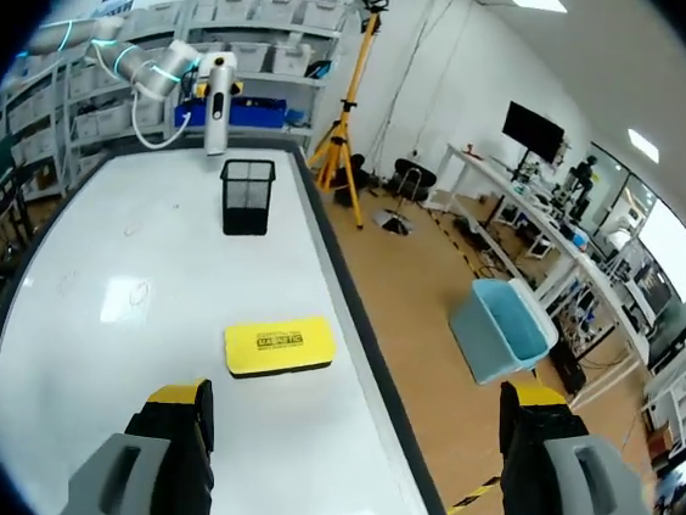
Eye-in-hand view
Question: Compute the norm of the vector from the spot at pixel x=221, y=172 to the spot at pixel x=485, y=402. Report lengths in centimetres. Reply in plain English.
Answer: About 146.6 centimetres, straight-line.

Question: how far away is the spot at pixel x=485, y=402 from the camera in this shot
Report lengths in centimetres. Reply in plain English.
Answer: The camera is 104.3 centimetres from the spot at pixel x=485, y=402.

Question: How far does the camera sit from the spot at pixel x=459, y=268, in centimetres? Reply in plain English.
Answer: 189.8 centimetres from the camera.

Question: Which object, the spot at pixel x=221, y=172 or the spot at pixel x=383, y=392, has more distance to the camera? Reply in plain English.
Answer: The spot at pixel x=221, y=172 is deeper.

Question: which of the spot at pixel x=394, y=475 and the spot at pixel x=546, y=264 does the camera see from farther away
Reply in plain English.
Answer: The spot at pixel x=546, y=264 is further away.

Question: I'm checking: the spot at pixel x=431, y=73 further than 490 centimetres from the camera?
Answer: No.

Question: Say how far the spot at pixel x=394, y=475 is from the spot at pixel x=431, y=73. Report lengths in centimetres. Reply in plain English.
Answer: Roughly 299.5 centimetres in a straight line.

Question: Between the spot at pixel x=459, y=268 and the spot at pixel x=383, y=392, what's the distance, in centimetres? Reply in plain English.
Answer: About 187.3 centimetres, straight-line.

